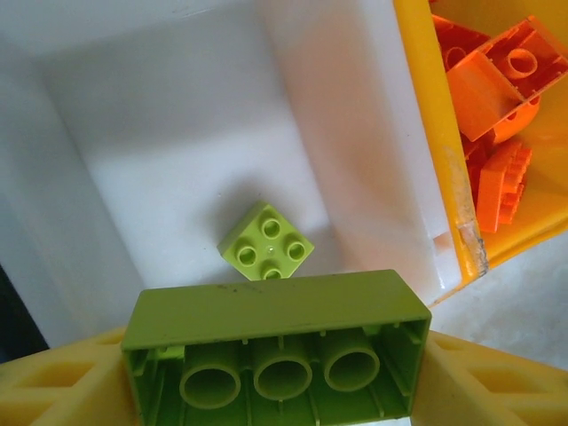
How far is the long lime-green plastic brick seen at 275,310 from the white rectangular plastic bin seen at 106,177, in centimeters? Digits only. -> 11.4
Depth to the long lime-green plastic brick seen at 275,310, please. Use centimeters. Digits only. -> 7.7
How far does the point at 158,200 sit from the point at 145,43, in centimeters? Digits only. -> 6.9
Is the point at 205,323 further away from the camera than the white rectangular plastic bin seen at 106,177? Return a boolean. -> false
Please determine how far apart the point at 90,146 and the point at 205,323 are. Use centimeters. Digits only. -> 11.4
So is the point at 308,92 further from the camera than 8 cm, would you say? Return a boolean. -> true
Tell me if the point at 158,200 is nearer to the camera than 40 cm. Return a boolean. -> true
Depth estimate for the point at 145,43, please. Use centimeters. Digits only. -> 15.1
